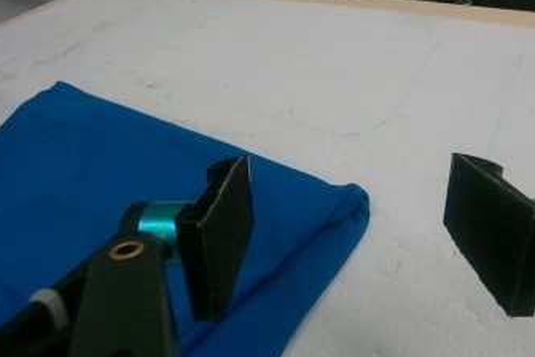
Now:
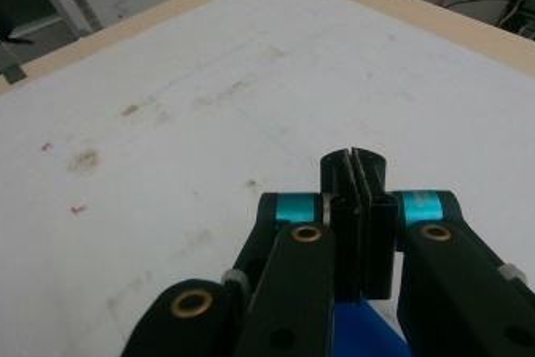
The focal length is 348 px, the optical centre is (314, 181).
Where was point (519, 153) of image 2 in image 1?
[267, 35]
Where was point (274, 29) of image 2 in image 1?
[104, 13]
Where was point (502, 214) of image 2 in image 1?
[251, 63]
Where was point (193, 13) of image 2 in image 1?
[32, 16]
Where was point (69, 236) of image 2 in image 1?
out of view
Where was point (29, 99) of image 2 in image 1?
out of view
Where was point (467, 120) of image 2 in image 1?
[237, 28]
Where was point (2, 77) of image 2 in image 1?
out of view
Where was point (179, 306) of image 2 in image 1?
on the gripper
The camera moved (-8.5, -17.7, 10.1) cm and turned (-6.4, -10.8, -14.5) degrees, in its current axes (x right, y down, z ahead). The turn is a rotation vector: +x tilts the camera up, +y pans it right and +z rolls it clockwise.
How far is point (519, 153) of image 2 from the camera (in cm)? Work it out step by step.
In image 1: (267, 35)
Lens distortion: small
With the camera's turn undone = (267, 35) rotated by (6.4, 10.8, 14.5) degrees = (377, -13)
Disparity in y = -13 - 153 = -166 px
Pixels from centre = -13 - 181 = -194 px
Depth = (focal length · move down - pixels from centre · move ahead) / disparity = (348 · (-17.7) - (-194) · 10.1) / (-166) = (-6159.6 - (-1959.4)) / (-166) = -4200.2 / (-166) = 25.3 cm
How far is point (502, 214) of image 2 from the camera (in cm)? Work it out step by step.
In image 1: (251, 63)
Lens distortion: small
With the camera's turn undone = (251, 63) rotated by (6.4, 10.8, 14.5) degrees = (353, 15)
Disparity in y = 15 - 214 = -199 px
Pixels from centre = 15 - 181 = -166 px
Depth = (focal length · move down - pixels from centre · move ahead) / disparity = (348 · (-17.7) - (-166) · 10.1) / (-199) = (-6159.6 - (-1676.6)) / (-199) = -4483 / (-199) = 22.5 cm
